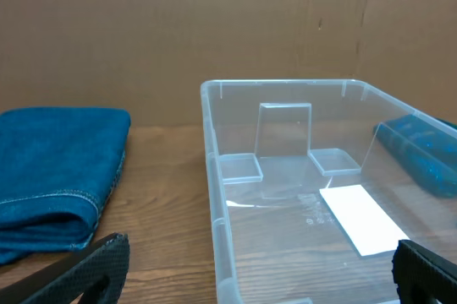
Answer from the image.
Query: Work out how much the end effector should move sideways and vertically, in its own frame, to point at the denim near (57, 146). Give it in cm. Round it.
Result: left 29 cm / down 9 cm
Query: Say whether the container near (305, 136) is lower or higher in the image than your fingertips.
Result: higher
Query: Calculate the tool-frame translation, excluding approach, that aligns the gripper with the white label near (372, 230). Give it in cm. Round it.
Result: right 14 cm / down 17 cm
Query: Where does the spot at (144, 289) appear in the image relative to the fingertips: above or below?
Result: below
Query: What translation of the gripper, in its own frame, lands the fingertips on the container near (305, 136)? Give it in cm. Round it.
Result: right 8 cm / down 12 cm / forward 38 cm
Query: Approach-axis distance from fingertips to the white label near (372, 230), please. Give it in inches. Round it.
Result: about 8 in
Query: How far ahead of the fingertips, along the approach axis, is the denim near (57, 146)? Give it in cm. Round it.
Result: about 28 cm
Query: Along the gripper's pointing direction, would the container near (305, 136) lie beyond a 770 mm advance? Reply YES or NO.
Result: NO
